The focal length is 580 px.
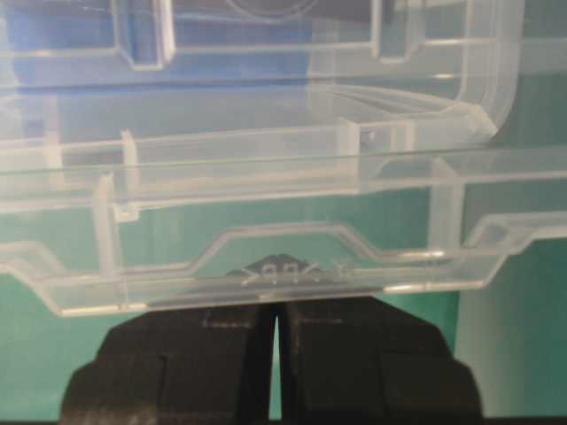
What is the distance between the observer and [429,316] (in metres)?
0.411

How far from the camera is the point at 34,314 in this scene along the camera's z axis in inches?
13.28

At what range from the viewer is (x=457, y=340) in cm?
43.3

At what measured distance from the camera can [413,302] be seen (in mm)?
404

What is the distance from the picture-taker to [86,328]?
0.348 metres

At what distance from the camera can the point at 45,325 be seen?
34.1 cm

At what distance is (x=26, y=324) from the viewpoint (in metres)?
0.337

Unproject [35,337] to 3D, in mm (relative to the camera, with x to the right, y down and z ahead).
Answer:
(-145, 70, 341)

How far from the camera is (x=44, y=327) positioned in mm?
341

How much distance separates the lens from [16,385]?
13.56 inches
